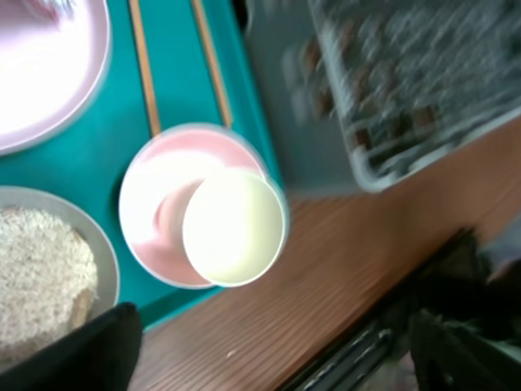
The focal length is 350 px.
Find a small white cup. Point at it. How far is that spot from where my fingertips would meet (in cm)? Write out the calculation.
Where the fingertips would meet: pixel (274, 321), depth ≈ 9.5 cm
Small white cup: pixel (233, 226), depth ≈ 31.2 cm
Ahead = object depth − fingertip depth = 31.2 − 9.5 = 21.7 cm
Right of the fingertips ≈ -3.8 cm
Down from the fingertips ≈ -0.7 cm
Distance = √(ahead² + right² + down²) = √(21.7² + (-3.8)² + (-0.7)²) = 22.0 cm
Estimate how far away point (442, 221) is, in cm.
50.5
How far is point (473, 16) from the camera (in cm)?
50.9
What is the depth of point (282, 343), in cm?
35.5
